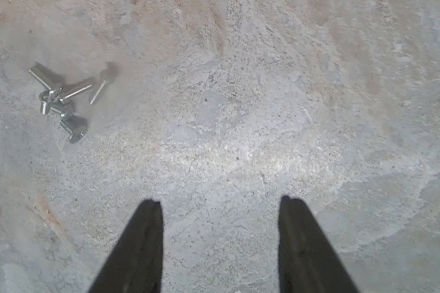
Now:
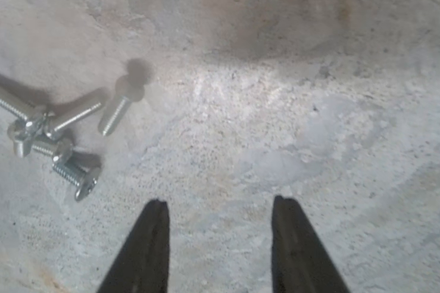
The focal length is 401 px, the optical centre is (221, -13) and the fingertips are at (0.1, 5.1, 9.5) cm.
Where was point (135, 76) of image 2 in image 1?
[112, 71]
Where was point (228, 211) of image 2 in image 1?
[156, 163]
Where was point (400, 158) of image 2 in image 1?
[251, 135]
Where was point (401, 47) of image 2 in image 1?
[249, 67]
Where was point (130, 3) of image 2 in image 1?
[114, 30]
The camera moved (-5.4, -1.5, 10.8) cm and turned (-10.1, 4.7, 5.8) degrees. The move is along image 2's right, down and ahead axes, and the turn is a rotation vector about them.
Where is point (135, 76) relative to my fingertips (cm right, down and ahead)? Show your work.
Match in image 1: (112, 71)
Lens distortion: small
Without the rotation = (112, 71) rotated by (10.1, -4.7, -5.8) degrees = (84, 13)
Shift in y = 13 − 76 = -63 px
Pixels from centre = 13 − (-13) = 26 px
Depth = (focal length × move down − pixels from centre × move ahead) / shift = (401 × (-1.5) − 26 × 10.8) / (-63) = (-601.5 − 280.8) / (-63) = -882.3 / (-63) = 14.0 cm
Right of the camera ≈ -3.0 cm
Down from the camera ≈ 2.9 cm
From the fingertips = (right, down, depth) − fingertips = (-3.0, 2.9, 14.0) − (0.1, 5.1, 9.5) = (-3.1, -2.2, 4.5) cm
Between the fingers? no
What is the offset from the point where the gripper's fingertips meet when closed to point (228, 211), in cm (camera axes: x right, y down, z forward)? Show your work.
Match in image 1: (156, 163)
Lens distortion: small
Without the rotation = (156, 163) rotated by (10.1, -4.7, -5.8) degrees = (141, 93)
Shift in y = 93 − 211 = -118 px
Pixels from centre = 93 − (-13) = 106 px
Depth = (focal length × move down − pixels from centre × move ahead) / shift = (401 × (-1.5) − 106 × 10.8) / (-118) = (-601.5 − 1144.8) / (-118) = -1746.3 / (-118) = 14.8 cm
Right of the camera ≈ 0.3 cm
Down from the camera ≈ 7.7 cm
From the fingertips = (right, down, depth) − fingertips = (0.3, 7.7, 14.8) − (0.1, 5.1, 9.5) = (0.2, 2.6, 5.3) cm
Between the fingers? no
